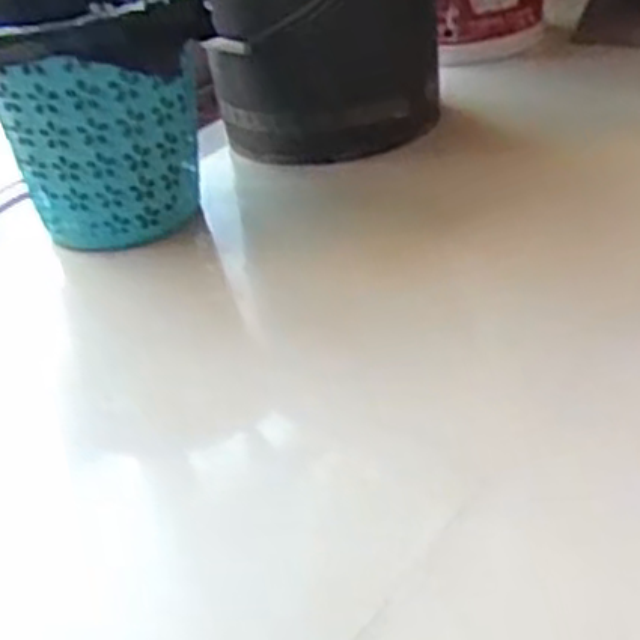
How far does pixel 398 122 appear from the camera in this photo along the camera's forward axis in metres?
1.44

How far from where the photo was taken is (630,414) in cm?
152.9

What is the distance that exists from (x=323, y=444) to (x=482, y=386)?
234 millimetres

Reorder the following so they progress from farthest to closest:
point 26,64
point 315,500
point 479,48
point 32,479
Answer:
point 479,48, point 315,500, point 32,479, point 26,64

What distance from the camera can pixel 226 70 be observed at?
1.44m

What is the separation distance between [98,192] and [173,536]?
1.461 ft

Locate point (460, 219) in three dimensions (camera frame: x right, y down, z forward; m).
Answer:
(0.184, -0.131, 1.474)

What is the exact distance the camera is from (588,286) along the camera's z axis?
1529mm

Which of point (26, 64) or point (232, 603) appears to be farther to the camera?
point (232, 603)

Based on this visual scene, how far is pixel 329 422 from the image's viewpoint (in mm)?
1486

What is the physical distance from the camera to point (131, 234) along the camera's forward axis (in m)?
1.33

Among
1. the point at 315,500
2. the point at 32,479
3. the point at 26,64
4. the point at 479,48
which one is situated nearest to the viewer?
the point at 26,64

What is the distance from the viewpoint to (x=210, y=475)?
4.685 ft

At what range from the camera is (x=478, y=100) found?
5.021 feet

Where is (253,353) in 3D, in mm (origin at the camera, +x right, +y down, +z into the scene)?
(-85, 43, 1435)

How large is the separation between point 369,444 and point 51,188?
1.759 ft

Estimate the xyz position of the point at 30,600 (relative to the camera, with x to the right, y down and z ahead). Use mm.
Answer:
(-350, 339, 1341)

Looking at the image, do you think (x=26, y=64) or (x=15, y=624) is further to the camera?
(x=15, y=624)

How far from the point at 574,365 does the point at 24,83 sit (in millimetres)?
799

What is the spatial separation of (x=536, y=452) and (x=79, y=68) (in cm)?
78.0

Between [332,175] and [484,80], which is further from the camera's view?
[484,80]

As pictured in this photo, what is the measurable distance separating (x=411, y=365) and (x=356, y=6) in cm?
47.0

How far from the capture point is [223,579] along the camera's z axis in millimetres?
1444
